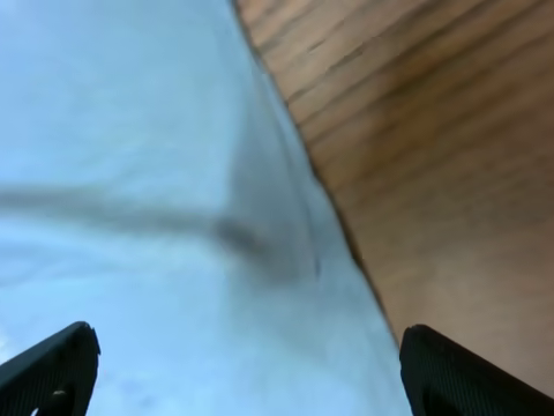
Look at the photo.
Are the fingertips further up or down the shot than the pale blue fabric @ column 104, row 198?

down

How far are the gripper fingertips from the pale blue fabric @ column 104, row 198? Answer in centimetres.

13.5 centimeters

